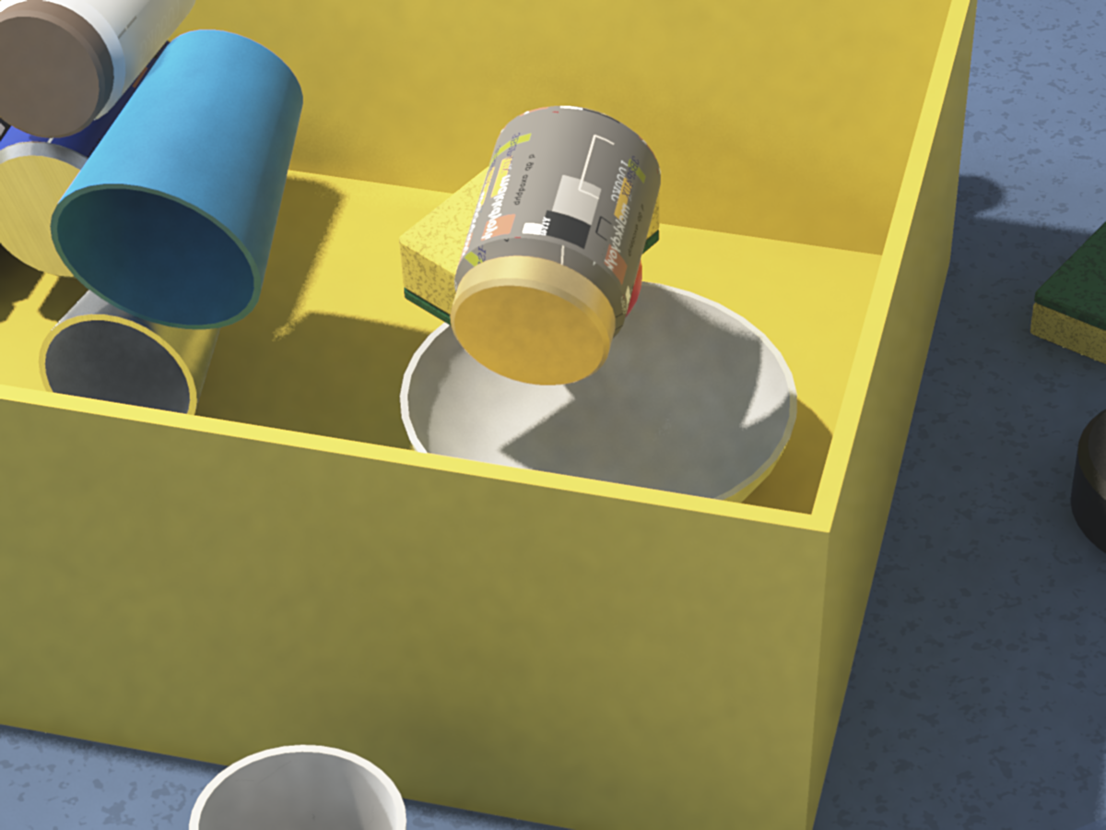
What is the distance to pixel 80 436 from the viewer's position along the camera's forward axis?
106.3cm

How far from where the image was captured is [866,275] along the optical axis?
1399mm

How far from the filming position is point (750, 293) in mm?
1388

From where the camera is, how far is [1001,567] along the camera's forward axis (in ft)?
4.081

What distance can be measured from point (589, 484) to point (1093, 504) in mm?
305

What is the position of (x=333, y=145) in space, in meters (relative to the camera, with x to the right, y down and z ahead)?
(-0.108, -0.132, 1.450)

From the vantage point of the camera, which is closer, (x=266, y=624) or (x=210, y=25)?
(x=266, y=624)

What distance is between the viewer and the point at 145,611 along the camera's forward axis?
1111 mm

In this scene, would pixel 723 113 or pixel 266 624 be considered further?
pixel 723 113

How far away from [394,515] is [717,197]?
0.413m

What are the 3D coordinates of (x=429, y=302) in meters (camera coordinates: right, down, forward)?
(-0.052, -0.047, 1.230)

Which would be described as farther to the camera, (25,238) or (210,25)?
(210,25)

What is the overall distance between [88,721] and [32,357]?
0.248m

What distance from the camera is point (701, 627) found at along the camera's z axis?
104.6 cm

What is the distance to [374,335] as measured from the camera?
1363 millimetres

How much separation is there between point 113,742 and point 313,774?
14.0 centimetres

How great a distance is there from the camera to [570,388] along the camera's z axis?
51.99 inches

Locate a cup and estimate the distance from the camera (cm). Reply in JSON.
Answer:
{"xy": [199, 159], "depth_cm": 120.0}
